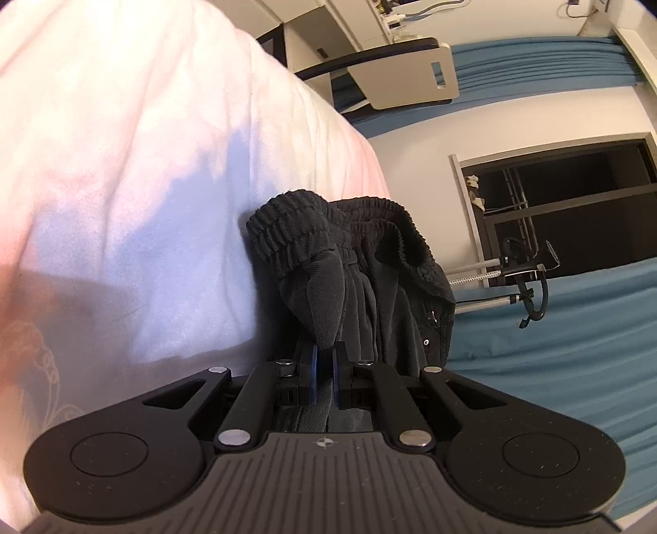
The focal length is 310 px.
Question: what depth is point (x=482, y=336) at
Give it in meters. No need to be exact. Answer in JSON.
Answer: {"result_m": 1.4}

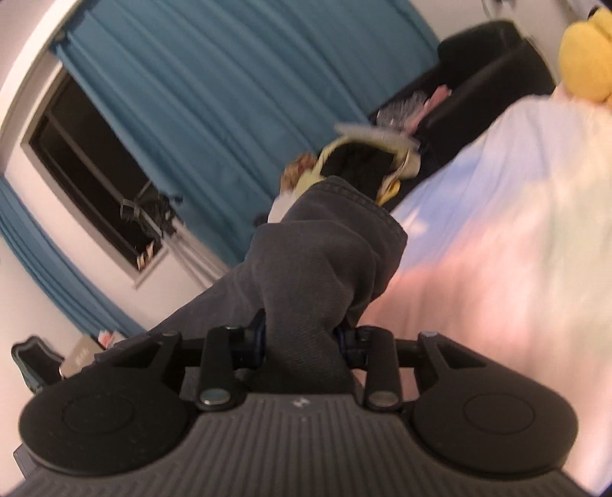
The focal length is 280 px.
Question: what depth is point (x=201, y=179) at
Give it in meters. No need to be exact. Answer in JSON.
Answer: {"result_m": 1.4}

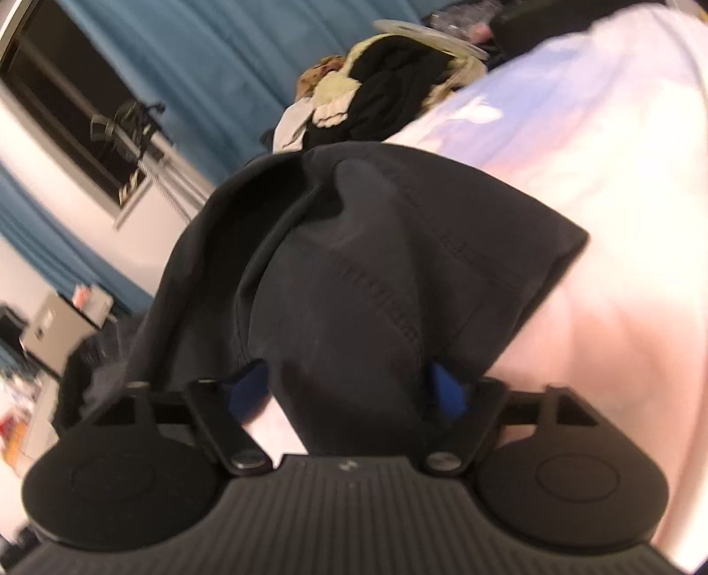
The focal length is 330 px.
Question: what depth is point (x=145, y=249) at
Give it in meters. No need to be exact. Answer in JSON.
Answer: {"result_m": 1.7}

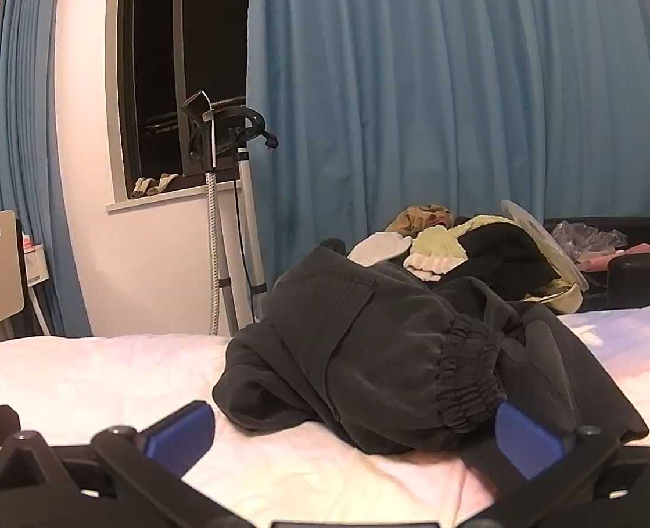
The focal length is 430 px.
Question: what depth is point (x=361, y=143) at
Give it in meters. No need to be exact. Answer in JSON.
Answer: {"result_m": 1.6}

